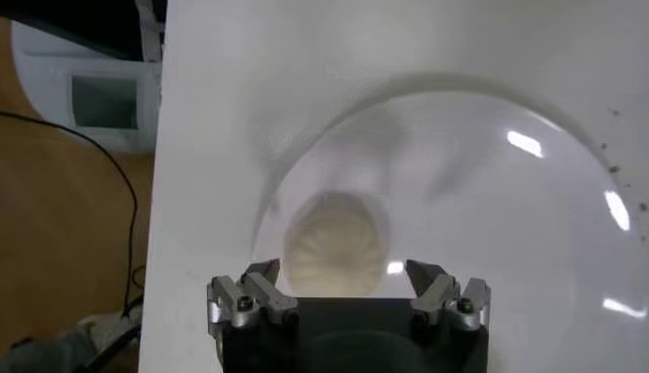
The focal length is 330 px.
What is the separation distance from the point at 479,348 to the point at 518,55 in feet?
0.85

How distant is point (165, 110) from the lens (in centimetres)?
30.4

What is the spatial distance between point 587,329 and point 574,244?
0.07 meters

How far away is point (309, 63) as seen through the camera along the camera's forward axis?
29.7 cm

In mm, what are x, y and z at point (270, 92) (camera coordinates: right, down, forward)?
(-52, -86, 299)

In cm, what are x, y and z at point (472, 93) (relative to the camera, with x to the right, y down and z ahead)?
(11.5, -7.6, 26.6)

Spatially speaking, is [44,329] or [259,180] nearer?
[259,180]

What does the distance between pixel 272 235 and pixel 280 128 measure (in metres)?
0.10

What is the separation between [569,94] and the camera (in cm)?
28.7

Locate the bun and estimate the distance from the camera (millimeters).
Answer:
(330, 246), 290 millimeters

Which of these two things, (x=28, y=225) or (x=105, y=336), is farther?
(x=28, y=225)

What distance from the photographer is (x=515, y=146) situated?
276 millimetres

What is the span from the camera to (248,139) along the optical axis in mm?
301

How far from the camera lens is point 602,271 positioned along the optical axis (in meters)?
0.28

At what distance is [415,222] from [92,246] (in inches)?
44.92

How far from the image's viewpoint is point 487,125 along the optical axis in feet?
0.90

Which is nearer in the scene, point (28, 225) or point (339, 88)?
point (339, 88)

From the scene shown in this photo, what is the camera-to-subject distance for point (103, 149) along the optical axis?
2.978 feet
